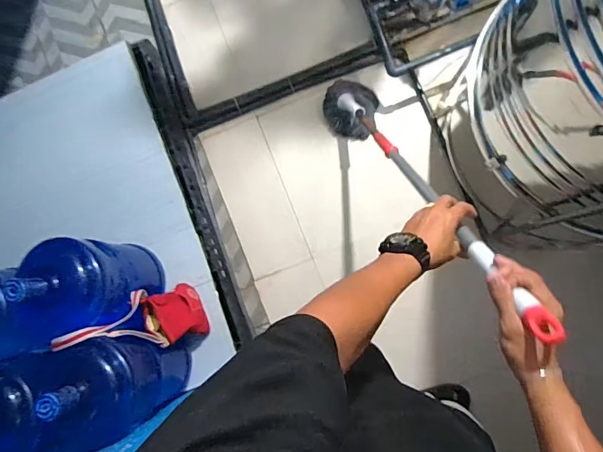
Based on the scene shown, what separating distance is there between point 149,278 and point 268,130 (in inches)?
27.44

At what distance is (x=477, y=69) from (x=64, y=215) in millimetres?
1490

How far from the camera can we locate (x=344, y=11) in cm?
164.5

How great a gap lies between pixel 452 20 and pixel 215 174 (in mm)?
1008

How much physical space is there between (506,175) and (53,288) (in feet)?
3.786

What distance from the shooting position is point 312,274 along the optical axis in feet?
4.915

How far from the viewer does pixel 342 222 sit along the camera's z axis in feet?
4.991

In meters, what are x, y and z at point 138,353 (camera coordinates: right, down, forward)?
(-0.413, 0.323, 1.056)

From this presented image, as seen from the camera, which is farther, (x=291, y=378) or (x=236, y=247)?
(x=236, y=247)

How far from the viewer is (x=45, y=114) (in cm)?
152.0

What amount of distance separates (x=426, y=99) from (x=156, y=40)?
1.050m

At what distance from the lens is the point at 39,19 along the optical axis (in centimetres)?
163.6

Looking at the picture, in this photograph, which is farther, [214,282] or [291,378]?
[214,282]

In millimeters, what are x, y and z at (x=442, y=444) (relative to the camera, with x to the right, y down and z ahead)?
(149, 231, 442)

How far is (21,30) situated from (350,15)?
1295mm

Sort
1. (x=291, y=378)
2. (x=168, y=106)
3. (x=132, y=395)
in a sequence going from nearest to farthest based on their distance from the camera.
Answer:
(x=291, y=378)
(x=132, y=395)
(x=168, y=106)

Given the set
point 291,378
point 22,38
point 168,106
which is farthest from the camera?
point 22,38

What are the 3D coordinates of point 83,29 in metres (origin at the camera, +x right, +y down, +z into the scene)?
(-0.884, -0.795, 1.671)

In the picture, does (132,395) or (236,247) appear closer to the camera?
(132,395)

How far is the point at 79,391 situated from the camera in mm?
936

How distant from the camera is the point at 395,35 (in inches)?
58.81

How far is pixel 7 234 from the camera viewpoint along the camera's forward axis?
4.946 ft

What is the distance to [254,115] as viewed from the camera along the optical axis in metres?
1.565
